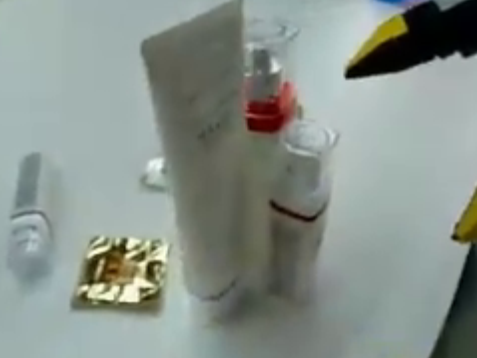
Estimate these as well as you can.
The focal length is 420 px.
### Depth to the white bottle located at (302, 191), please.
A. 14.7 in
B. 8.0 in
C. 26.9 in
B

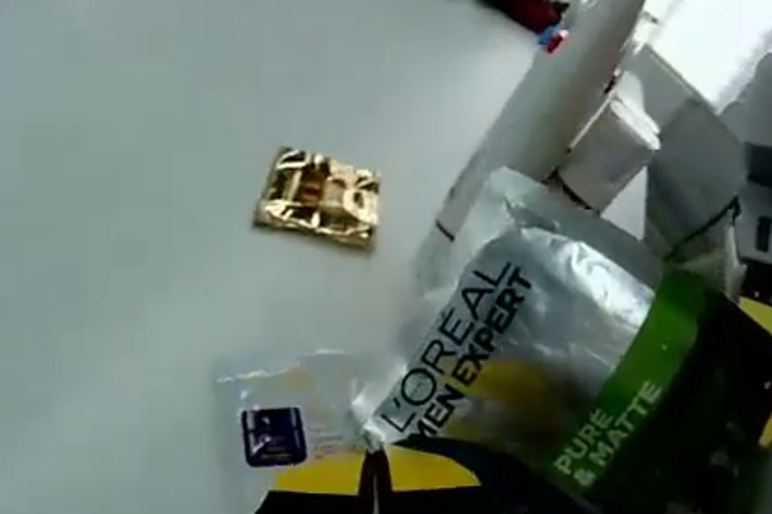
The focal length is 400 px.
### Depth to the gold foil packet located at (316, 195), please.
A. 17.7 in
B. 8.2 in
B

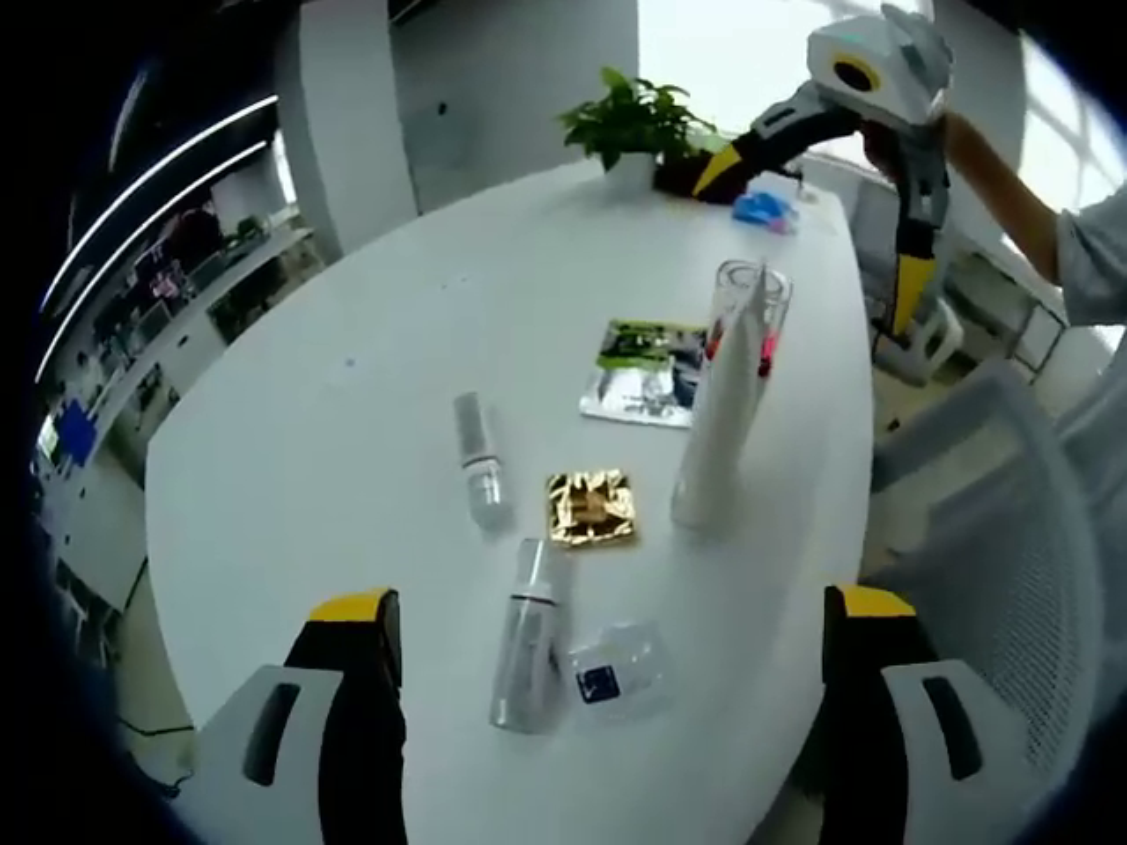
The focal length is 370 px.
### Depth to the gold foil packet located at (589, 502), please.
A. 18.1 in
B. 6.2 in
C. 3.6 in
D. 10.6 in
D

